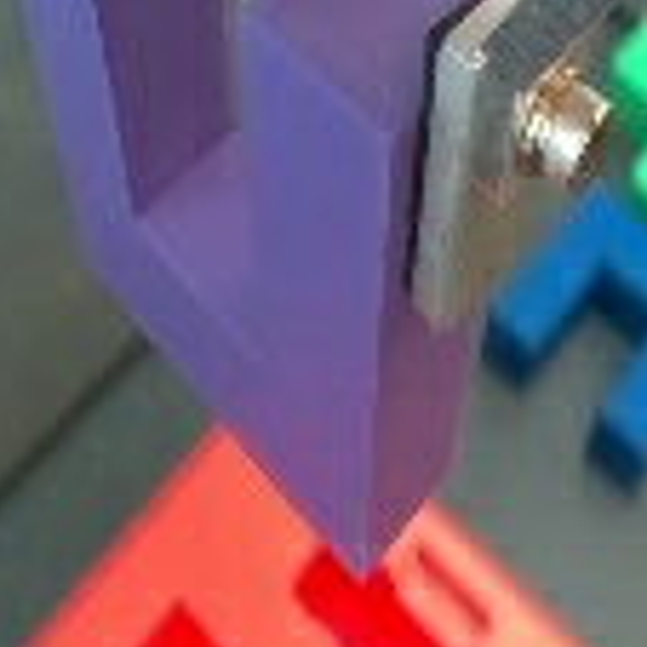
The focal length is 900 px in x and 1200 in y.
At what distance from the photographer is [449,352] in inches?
6.95

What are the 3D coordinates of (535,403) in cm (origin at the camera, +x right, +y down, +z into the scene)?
(11.4, 3.3, 48.5)

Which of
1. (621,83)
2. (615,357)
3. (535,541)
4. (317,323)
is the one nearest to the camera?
(317,323)

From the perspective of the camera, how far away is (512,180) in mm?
125

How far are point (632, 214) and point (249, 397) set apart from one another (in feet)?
1.302

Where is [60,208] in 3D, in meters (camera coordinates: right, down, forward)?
(-0.137, -0.044, 0.467)

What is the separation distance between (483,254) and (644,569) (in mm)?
344

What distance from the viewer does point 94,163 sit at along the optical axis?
209 millimetres

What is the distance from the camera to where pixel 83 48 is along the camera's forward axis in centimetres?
18.5

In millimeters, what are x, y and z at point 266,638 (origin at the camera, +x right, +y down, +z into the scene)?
(-23, 97, 365)

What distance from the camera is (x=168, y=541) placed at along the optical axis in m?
0.384

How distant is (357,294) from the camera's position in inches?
5.77

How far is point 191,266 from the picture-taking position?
0.202m

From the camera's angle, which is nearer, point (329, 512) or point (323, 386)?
point (323, 386)

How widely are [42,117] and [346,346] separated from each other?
13.64 inches

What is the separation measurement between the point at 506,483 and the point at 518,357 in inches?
2.03

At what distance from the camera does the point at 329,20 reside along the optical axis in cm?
13.3

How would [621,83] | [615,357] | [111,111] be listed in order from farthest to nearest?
[621,83]
[615,357]
[111,111]

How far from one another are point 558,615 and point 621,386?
0.094 metres

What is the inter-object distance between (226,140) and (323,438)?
0.069 metres

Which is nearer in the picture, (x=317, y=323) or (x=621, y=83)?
(x=317, y=323)

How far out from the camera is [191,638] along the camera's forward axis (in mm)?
396

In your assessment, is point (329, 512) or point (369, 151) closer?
point (369, 151)
